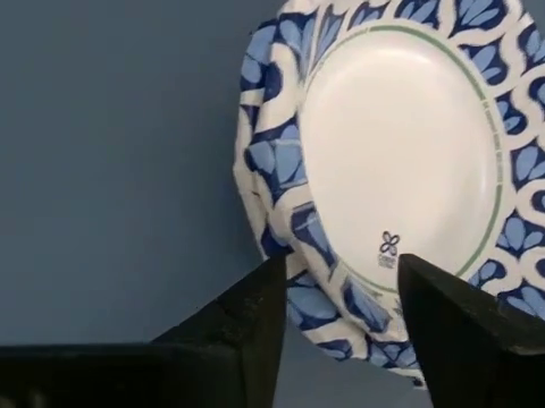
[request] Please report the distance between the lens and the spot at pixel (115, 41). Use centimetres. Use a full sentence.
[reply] In this image, the depth of the spot at pixel (115, 41) is roughly 15.6 cm.
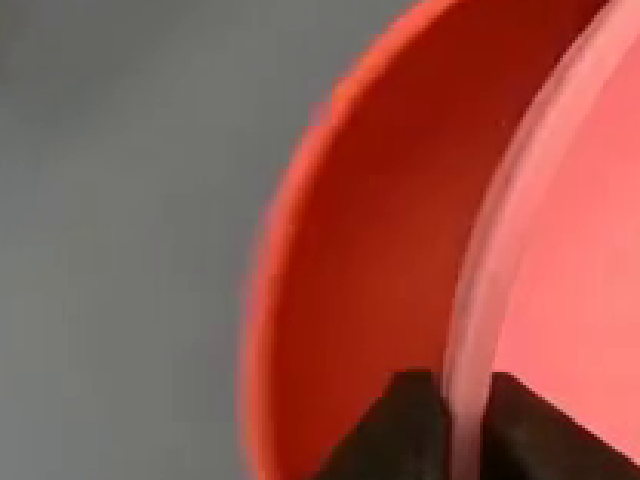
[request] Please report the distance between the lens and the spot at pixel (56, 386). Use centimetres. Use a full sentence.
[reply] In this image, the depth of the spot at pixel (56, 386) is roughly 23.9 cm.
